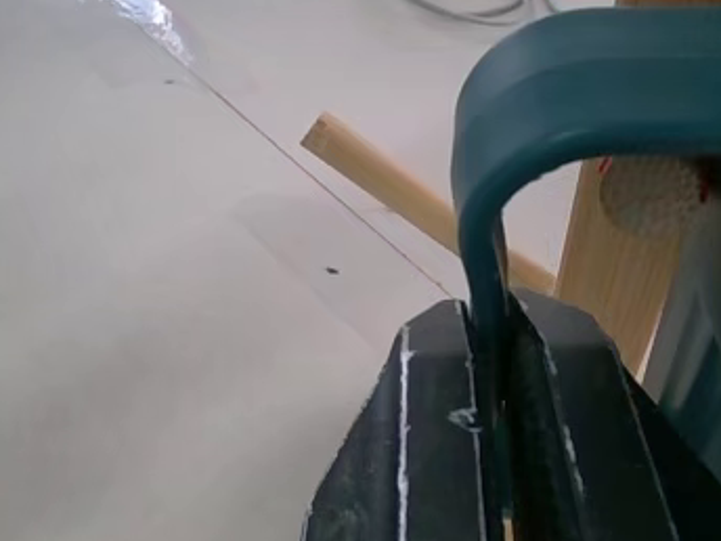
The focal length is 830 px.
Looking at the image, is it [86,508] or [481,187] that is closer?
[481,187]

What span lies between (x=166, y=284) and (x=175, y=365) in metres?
0.040

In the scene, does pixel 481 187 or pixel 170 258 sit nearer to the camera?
pixel 481 187

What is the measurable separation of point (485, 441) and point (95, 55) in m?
0.418

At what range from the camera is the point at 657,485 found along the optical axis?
0.211 feet

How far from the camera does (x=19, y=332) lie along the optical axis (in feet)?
1.015

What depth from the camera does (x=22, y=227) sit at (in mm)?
345

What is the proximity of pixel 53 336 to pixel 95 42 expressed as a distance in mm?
201

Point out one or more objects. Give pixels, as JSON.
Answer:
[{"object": "peg", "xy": [407, 191]}]

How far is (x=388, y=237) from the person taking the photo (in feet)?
1.131

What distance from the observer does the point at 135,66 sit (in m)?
0.431

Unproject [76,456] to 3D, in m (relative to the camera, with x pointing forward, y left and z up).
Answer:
(0.278, 0.093, -0.061)

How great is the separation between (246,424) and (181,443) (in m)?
0.022

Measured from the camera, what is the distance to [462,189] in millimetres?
73

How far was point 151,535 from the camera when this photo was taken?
25.9cm

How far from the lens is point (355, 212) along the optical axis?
35.6 cm

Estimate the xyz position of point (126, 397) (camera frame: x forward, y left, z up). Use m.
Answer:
(0.292, 0.081, -0.044)

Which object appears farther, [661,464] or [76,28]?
[76,28]
